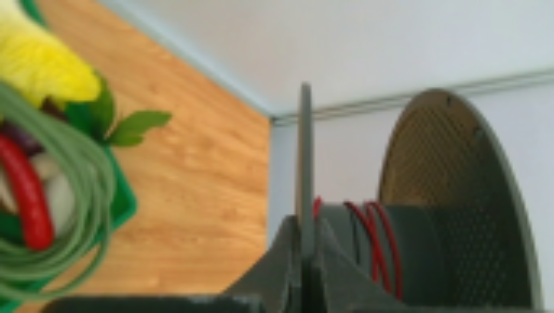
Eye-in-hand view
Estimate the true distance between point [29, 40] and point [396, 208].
16.1 inches.
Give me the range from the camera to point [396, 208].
6.6 inches.
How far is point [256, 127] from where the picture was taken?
37.9 inches.
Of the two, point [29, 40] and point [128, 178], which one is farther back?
Point [128, 178].
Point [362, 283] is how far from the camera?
3.1 inches.
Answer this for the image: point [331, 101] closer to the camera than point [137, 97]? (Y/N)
N.
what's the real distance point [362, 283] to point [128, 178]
23.0 inches.
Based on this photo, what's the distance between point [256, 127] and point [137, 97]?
14.5 inches.
